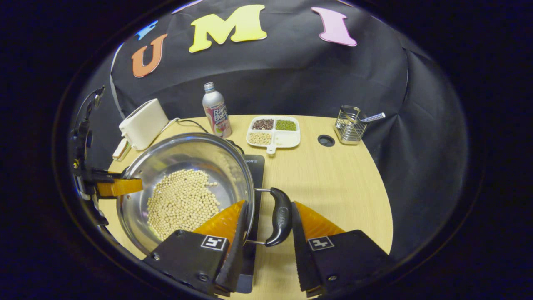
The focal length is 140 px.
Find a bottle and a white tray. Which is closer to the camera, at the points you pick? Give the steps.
Bottle: pixel (213, 103), depth ≈ 32.1 cm
White tray: pixel (285, 138), depth ≈ 37.9 cm
Comparison: 32.1 < 37.9
Closer: bottle
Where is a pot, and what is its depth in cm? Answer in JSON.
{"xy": [200, 151], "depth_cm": 21.6}
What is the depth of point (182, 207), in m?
0.184
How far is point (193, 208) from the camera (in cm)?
18.3
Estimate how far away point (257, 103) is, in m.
0.584
